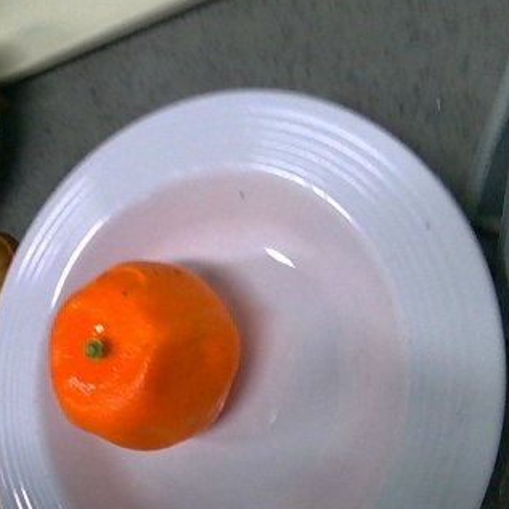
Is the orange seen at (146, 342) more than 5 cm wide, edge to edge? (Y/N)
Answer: Y
